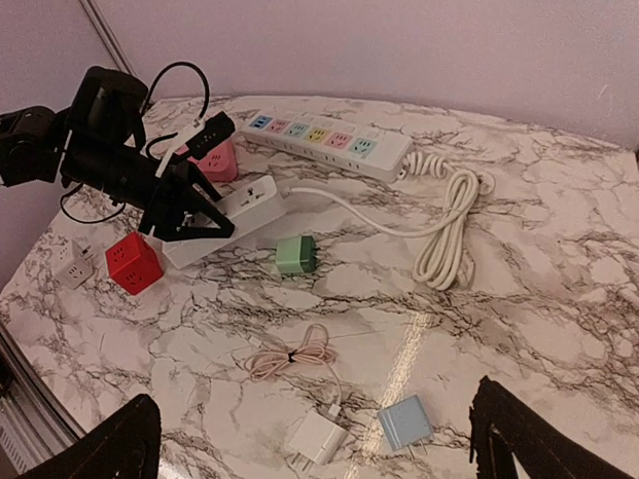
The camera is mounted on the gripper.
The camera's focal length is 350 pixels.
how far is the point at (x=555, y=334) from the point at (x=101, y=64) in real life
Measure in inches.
44.2
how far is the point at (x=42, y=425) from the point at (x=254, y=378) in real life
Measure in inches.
14.6
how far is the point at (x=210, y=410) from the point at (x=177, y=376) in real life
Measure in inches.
2.6
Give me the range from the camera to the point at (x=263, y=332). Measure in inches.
15.8
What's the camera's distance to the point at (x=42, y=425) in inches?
14.7
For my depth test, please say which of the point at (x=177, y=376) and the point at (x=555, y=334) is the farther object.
point at (x=177, y=376)
